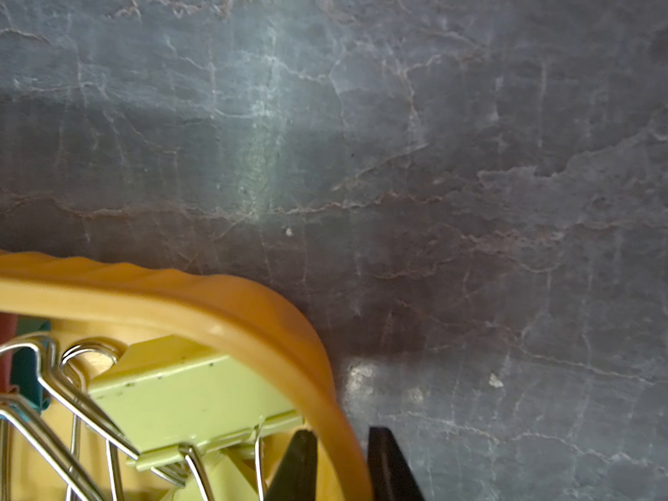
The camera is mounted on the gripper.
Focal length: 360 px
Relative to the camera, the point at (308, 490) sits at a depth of 7.6 centimeters.
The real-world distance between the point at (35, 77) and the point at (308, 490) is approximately 15.2 centimeters.
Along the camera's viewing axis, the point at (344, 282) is 13.4 centimeters out.
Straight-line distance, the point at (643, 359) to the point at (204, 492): 16.8 centimeters.
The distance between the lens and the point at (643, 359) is 13.5 centimeters.
